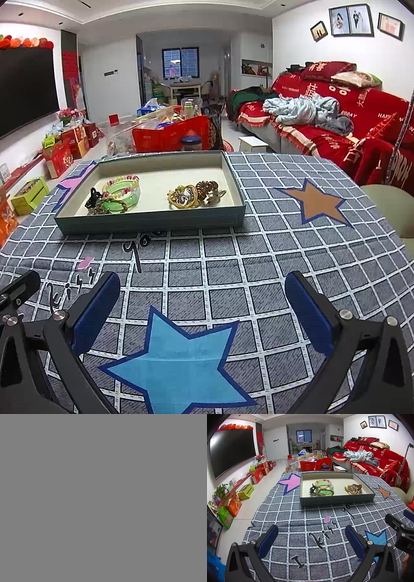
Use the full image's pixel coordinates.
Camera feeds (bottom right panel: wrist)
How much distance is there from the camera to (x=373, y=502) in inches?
10.05

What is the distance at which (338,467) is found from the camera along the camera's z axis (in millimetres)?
1728

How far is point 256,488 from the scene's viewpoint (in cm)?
157.2

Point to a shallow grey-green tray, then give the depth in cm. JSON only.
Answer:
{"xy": [336, 500], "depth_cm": 24.4}

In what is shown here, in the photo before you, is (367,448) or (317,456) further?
(367,448)

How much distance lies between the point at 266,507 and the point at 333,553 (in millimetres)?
253

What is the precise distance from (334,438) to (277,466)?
3.522 m

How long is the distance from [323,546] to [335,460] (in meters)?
2.429

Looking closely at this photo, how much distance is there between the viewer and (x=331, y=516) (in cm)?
22.0

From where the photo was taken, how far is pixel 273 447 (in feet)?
10.969

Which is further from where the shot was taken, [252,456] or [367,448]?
[252,456]

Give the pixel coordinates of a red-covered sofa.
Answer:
(381, 463)

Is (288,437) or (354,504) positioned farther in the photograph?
(288,437)

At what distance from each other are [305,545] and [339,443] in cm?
506.6

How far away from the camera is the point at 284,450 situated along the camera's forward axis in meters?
3.704

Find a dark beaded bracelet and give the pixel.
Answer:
[325,493]

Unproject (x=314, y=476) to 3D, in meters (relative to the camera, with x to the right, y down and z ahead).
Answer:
(0.017, -0.135, 0.397)

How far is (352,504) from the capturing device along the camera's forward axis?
253 millimetres

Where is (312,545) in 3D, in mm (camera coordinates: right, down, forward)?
(3, 95, 161)

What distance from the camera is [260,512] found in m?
0.238
